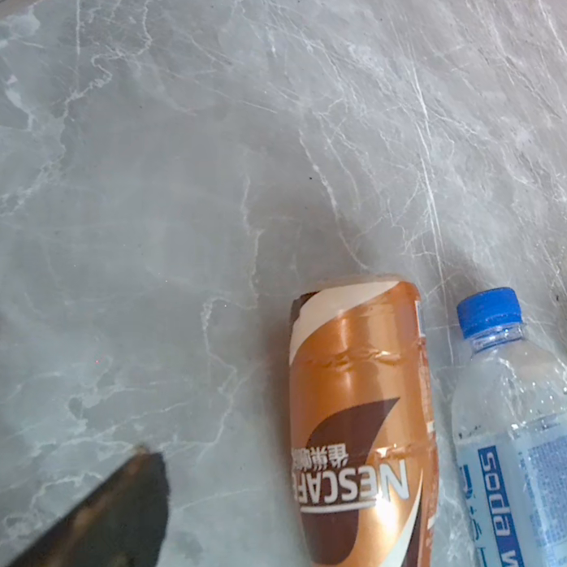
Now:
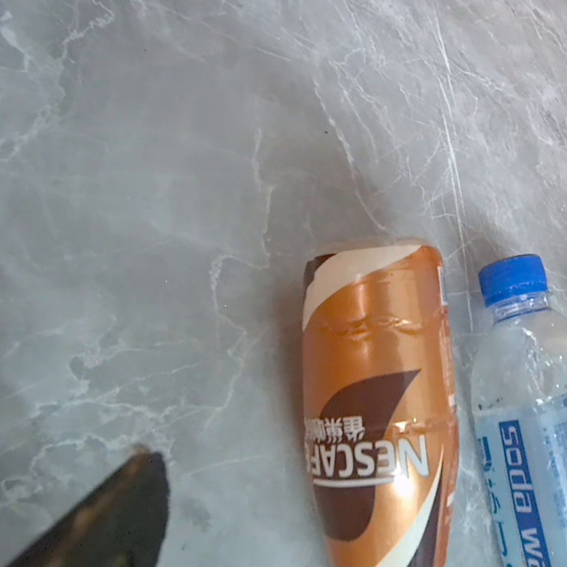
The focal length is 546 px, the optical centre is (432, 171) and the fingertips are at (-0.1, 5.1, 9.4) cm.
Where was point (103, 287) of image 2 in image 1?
[100, 330]
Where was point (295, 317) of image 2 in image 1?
[282, 353]
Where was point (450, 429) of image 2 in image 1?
[429, 454]
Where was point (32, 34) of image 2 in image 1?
[36, 96]
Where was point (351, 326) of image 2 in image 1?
[334, 359]
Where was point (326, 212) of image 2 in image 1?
[311, 253]
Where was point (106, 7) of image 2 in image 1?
[105, 69]
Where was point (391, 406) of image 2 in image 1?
[372, 433]
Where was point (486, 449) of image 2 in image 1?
[467, 477]
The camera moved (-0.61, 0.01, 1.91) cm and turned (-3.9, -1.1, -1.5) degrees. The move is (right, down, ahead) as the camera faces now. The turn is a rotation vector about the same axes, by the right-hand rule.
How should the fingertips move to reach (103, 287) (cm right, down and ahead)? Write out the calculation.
Match in image 1: (100, 330)
Lens distortion: small
Without the rotation = (100, 330) rotated by (3.9, 1.1, 1.5) degrees = (116, 281)
Shift in x = 116 − 103 = 13 px
Pixels from centre = 116 − 432 = -316 px
Depth = (focal length × move right − pixels from centre × move ahead) / shift = (546 × (-0.61) − (-316) × 1.91) / 13 = (-333.06 − (-603.56)) / 13 = 270.5 / 13 = 20.8 cm
Right of the camera ≈ -12.5 cm
Down from the camera ≈ 4.1 cm
From the fingertips = (right, down, depth) − fingertips = (-12.5, 4.1, 20.8) − (-0.1, 5.1, 9.4) = (-12.4, -1.0, 11.4) cm
Between the fingers? no
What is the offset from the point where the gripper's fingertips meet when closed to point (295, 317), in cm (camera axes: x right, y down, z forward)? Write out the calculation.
Match in image 1: (282, 353)
Lens distortion: small
Without the rotation = (282, 353) rotated by (3.9, 1.1, 1.5) degrees = (292, 308)
Shift in y = 308 − 317 = -9 px, too small to triangulate
Estimated depth ≈ 23.9 cm
Right of the camera ≈ -6.0 cm
Down from the camera ≈ 5.9 cm
From the fingertips = (right, down, depth) − fingertips = (-6.0, 5.9, 23.9) − (-0.1, 5.1, 9.4) = (-5.9, 0.8, 14.5) cm
Between the fingers? no
